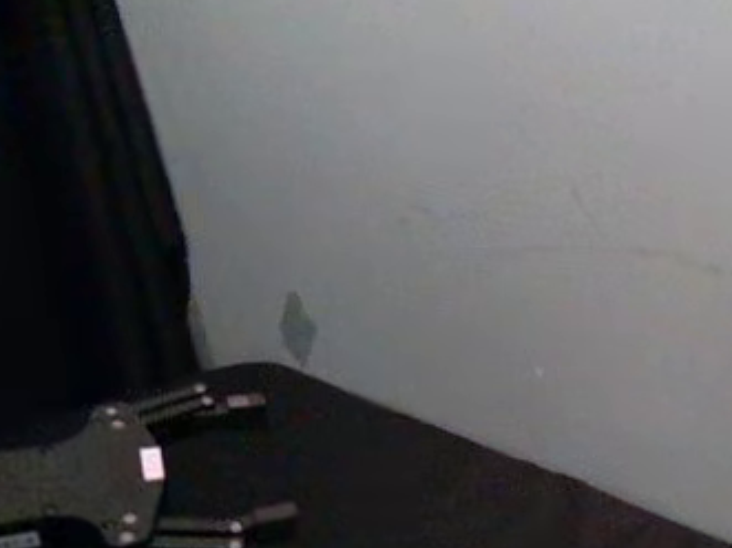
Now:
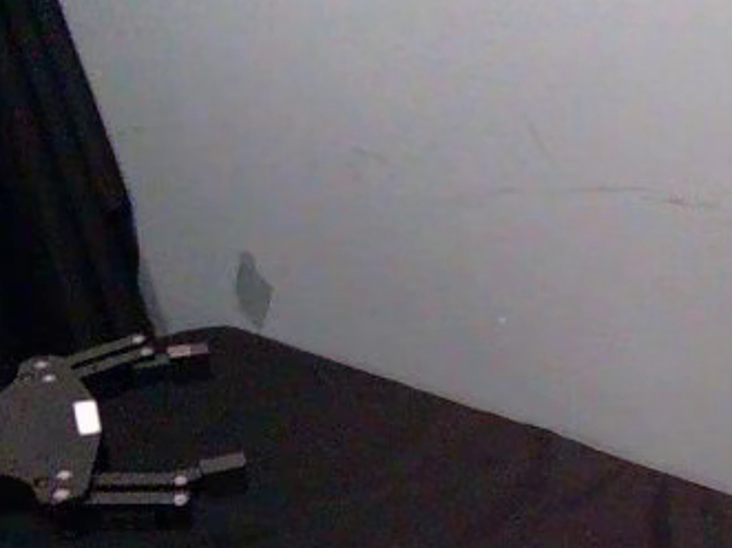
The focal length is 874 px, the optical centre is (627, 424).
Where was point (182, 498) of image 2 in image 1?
[237, 545]
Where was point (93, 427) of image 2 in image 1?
[158, 474]
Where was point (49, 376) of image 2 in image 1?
[118, 422]
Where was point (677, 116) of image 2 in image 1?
[715, 190]
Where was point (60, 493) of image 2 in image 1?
[126, 536]
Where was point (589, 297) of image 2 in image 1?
[624, 355]
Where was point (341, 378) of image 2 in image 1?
[380, 420]
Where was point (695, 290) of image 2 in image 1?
[727, 354]
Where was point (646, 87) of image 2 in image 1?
[686, 162]
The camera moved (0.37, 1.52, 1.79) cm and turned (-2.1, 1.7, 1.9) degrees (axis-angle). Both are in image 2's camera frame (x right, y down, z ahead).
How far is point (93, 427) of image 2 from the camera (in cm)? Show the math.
In image 1: (158, 474)
Lens distortion: small
Corrected for the turn = (158, 474) rotated by (2.1, -1.7, -1.9) degrees = (126, 459)
Disparity in x = 126 - 93 = 33 px
Pixels from centre = 126 - 627 = -501 px
Depth = (focal length · move right - pixels from centre · move ahead) / disparity = (874 · 0.37 - (-501) · 1.79) / 33 = (323.38 - (-896.79)) / 33 = 1220.17 / 33 = 37.0 cm
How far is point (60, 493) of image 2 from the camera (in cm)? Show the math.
In image 1: (126, 536)
Lens distortion: small
Corrected for the turn = (126, 536) rotated by (2.1, -1.7, -1.9) degrees = (97, 522)
Disparity in x = 97 - 60 = 37 px
Pixels from centre = 97 - 627 = -530 px
Depth = (focal length · move right - pixels from centre · move ahead) / disparity = (874 · 0.37 - (-530) · 1.79) / 37 = (323.38 - (-948.7)) / 37 = 1272.08 / 37 = 34.4 cm
